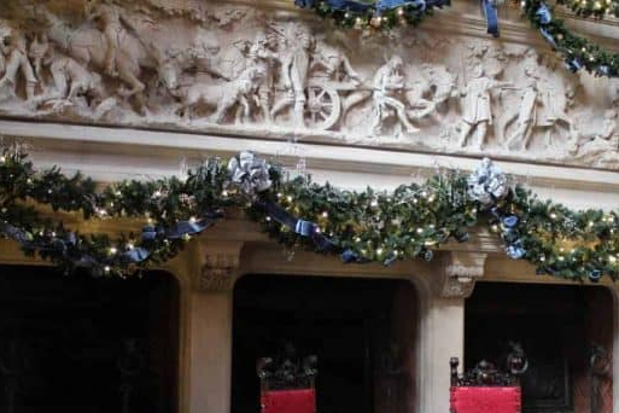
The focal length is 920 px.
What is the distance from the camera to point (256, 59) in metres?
7.25

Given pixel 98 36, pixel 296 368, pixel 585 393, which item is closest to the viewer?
pixel 296 368

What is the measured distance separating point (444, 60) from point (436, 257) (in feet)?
5.62

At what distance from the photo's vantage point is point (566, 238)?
747 cm

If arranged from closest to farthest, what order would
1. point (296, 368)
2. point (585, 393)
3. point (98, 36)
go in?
point (296, 368) < point (98, 36) < point (585, 393)

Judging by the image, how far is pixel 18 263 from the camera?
22.5 feet

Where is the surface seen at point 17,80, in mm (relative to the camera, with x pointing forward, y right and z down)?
(6682, -2082, -897)

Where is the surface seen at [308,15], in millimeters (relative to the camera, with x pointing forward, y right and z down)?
(7467, -7, -1538)

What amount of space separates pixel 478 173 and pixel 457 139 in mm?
762

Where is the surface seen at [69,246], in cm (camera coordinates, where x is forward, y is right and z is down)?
(603, -156, 27)

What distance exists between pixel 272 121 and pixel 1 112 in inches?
78.4

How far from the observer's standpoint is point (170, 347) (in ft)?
24.5

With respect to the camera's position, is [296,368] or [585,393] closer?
[296,368]

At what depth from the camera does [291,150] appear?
23.5 feet

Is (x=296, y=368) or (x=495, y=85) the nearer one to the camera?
(x=296, y=368)

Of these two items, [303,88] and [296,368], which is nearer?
[296,368]

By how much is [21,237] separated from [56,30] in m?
1.70

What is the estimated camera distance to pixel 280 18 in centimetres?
740

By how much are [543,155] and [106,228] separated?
385 centimetres

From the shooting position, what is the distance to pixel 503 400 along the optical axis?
19.4 ft

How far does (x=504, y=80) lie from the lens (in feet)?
26.6

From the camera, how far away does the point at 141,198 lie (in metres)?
6.21

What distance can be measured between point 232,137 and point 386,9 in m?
1.55
